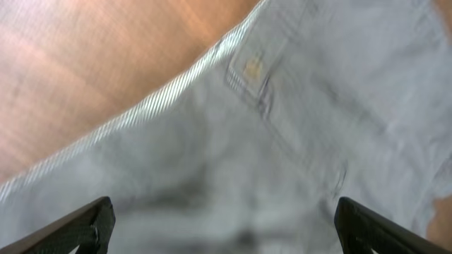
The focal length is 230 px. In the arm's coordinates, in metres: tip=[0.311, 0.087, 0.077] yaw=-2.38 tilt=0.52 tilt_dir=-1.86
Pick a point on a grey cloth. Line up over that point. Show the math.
Grey cloth: pixel (309, 123)
Spot straight below the gripper: (171, 148)
Error right in the image ~ 0.145 m
Error up in the image ~ 0.008 m
Image right, in the arm's axes = (cos(yaw), sin(yaw)) = (cos(-2.38), sin(-2.38)) = (-0.724, -0.690)
Image up, in the arm's axes = (-sin(yaw), cos(yaw)) = (0.690, -0.724)
Move = error right * image right + error up * image up = 0.145 * (-0.724, -0.690) + 0.008 * (0.690, -0.724) = (-0.099, -0.106) m
New position = tip + move = (0.311, 0.087) + (-0.099, -0.106) = (0.212, -0.019) m
Length of the move = sqrt((-0.099)**2 + (-0.106)**2) = 0.145 m
Already lined up (within 0.02 m)? 0.145 >= 0.02, so no
